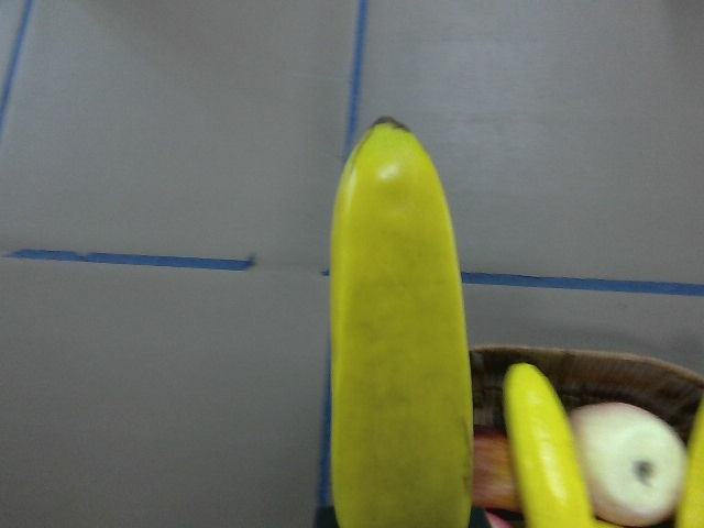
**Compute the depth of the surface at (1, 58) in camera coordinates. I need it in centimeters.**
59

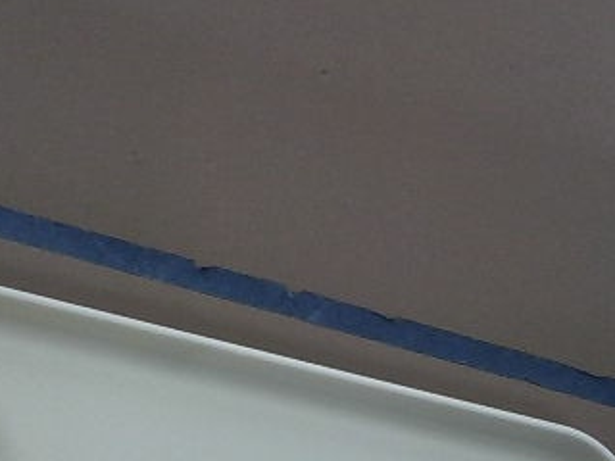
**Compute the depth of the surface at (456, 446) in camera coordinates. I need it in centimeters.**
29

